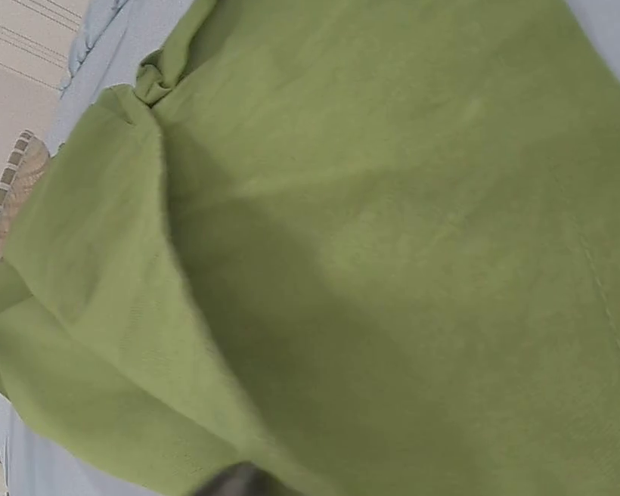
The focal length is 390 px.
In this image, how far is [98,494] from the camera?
0.609 ft

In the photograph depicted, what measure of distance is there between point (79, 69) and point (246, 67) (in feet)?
3.71

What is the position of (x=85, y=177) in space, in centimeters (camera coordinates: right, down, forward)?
(-15.9, -5.0, 25.6)

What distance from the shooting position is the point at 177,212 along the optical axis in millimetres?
194

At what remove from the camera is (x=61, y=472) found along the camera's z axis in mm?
238

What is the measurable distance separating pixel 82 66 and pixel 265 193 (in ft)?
3.62

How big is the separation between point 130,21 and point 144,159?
50.0 centimetres

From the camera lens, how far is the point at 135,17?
0.54m

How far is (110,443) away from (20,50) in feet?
8.02

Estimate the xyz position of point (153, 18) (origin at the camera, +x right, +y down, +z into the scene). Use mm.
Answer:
(-193, -277, 425)

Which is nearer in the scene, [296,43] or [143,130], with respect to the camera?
[296,43]

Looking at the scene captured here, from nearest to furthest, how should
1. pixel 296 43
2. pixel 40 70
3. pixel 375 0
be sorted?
pixel 375 0 < pixel 296 43 < pixel 40 70

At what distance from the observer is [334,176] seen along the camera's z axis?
0.441ft

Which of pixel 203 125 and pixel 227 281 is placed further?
pixel 203 125

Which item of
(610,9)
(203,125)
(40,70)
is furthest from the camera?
(40,70)

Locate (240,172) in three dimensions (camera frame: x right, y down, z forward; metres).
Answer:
(-0.031, -0.033, 0.172)

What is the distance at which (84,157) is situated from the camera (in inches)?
10.43

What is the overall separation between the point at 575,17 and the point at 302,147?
10.2 cm

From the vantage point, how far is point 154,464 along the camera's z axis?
0.486 ft

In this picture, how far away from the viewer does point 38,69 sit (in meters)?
1.91

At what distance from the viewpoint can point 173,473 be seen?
142mm

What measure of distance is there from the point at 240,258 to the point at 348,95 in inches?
2.98

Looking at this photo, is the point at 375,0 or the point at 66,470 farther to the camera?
the point at 66,470
